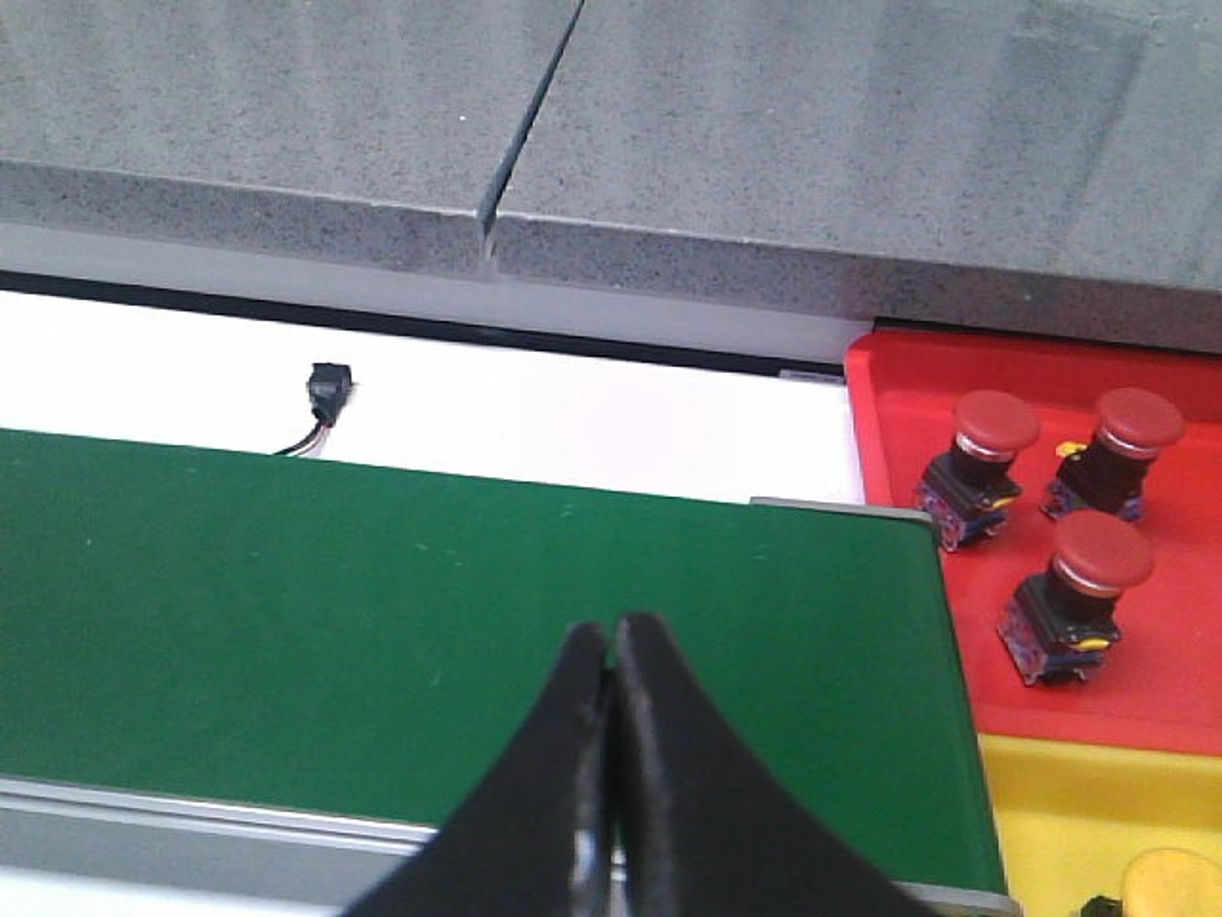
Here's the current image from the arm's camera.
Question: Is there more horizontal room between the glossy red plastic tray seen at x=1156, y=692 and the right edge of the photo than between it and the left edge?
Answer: No.

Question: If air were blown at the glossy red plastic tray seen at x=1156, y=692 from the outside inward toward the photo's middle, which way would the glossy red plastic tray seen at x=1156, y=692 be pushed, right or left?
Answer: Left.

